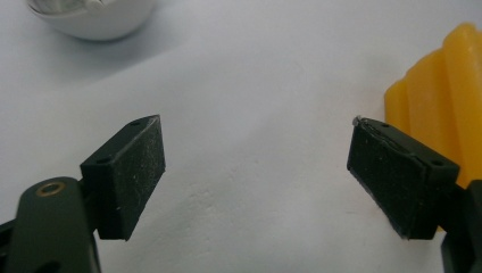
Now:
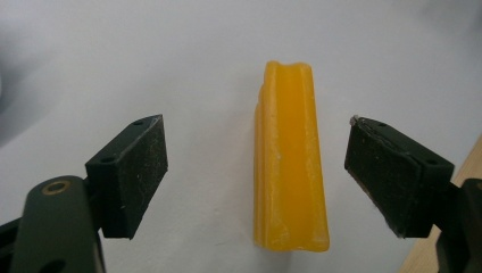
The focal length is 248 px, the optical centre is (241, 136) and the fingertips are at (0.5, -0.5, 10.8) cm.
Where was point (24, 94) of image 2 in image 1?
[159, 23]
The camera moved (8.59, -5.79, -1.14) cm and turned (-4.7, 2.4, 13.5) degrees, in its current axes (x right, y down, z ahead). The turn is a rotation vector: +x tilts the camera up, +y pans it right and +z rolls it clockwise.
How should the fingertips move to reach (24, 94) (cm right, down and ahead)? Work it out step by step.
Match in image 1: (159, 23)
Lens distortion: small
Without the rotation = (159, 23) rotated by (4.7, -2.4, -13.5) degrees = (116, 21)
Disparity in x = 116 − 24 = 92 px
Pixels from centre = 116 − 241 = -125 px
Depth = (focal length × move right − pixels from centre × move ahead) / disparity = (248 × 8.59 − (-125) × (-1.14)) / 92 = (2130.32 − 142.5) / 92 = 1987.82 / 92 = 21.6 cm
Right of the camera ≈ -19.1 cm
Down from the camera ≈ -3.7 cm
Offset = (right, down, depth) − fingertips = (-19.1, -3.7, 21.6) − (0.5, -0.5, 10.8) = (-19.6, -3.2, 10.8) cm
Between the fingers? no
